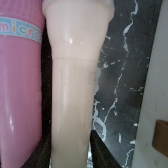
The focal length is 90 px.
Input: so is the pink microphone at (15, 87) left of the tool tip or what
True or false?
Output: true
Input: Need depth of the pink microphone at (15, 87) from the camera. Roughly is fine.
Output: about 7 centimetres
